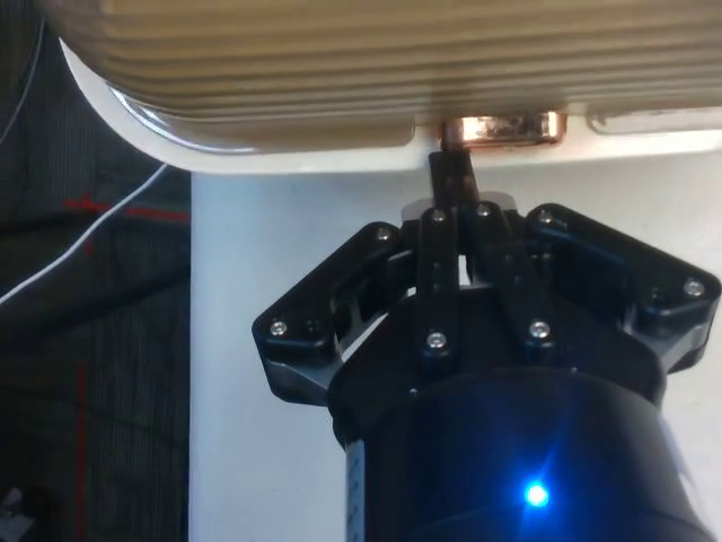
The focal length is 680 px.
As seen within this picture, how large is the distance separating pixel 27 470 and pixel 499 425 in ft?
5.10

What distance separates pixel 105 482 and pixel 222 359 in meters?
1.11

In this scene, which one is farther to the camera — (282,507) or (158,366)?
(158,366)

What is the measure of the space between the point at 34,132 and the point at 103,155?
0.14 meters

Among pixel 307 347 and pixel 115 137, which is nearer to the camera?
pixel 307 347

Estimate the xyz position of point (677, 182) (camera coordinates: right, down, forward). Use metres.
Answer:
(0.175, -0.056, 0.385)

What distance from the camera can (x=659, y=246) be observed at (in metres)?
0.39

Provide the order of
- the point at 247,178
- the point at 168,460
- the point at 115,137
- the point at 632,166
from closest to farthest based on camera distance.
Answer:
the point at 632,166
the point at 247,178
the point at 115,137
the point at 168,460

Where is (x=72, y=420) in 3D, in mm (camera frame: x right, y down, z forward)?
(-586, 278, 1399)

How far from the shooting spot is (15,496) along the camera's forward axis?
4.752 ft

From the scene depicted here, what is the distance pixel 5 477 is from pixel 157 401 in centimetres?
41.0

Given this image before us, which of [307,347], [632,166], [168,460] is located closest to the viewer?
[307,347]

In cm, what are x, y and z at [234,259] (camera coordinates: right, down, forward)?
(-8.3, -1.5, 44.1)

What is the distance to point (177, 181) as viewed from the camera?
1239 millimetres

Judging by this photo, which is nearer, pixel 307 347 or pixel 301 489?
pixel 307 347

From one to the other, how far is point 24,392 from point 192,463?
1092 millimetres

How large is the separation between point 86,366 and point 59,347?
2.57 inches

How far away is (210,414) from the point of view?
0.47 metres

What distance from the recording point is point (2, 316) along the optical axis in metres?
1.22

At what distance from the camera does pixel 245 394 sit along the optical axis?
0.46m

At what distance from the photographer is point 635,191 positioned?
39.0 centimetres

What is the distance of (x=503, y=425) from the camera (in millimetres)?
118

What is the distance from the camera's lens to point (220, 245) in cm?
44.0
